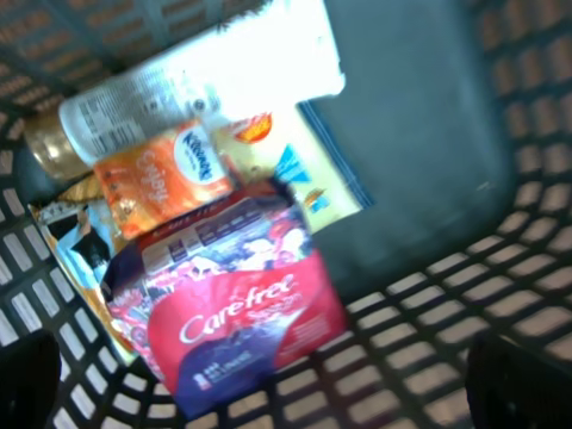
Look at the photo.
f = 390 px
Question: Less than 17cm from the camera: is that where point (343, 294) is?
Answer: No

Question: Less than 10cm from the camera: is that where point (470, 304) is?
Answer: No

Question: Less than 53cm from the camera: is that where point (294, 266) is?
Answer: Yes

Question: Less than 20cm from the camera: is that where point (373, 66) is?
Answer: No

Question: Less than 20cm from the camera: is that where point (147, 63) is?
Answer: No

Question: Less than 60cm from the camera: is that where point (250, 180) is?
Answer: Yes

Question: What's the z-distance of point (387, 223) from the camera, in centimeters?
Answer: ~33.4cm

Question: Could you tell me how far apart point (387, 223) and point (343, 294) really are, in centimeters?
Answer: ~7.1cm

